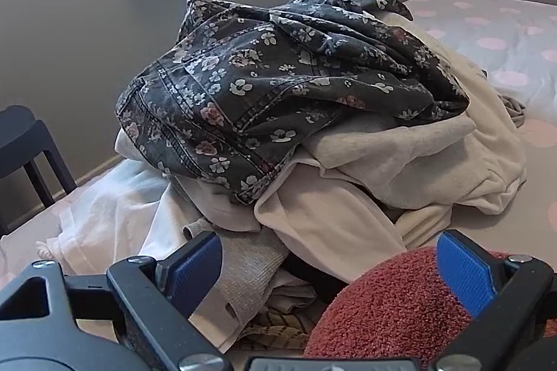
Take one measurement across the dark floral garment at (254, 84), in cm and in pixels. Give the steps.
True size: about 26.8 cm
Endpoints: (130, 138), (392, 26)
Size in pixels = sqrt((392 - 130)^2 + (138 - 26)^2) = 285 px
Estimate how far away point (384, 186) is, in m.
0.36
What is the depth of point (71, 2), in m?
1.07
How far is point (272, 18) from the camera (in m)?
0.41
